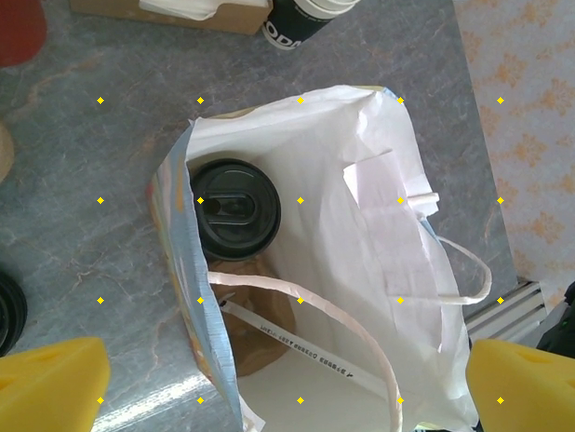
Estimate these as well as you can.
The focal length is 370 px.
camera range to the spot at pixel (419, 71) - 589 mm
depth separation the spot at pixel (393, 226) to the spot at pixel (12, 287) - 66 mm
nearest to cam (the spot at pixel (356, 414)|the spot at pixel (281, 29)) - the spot at pixel (356, 414)
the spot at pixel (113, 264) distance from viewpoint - 374 mm
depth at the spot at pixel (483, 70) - 679 mm
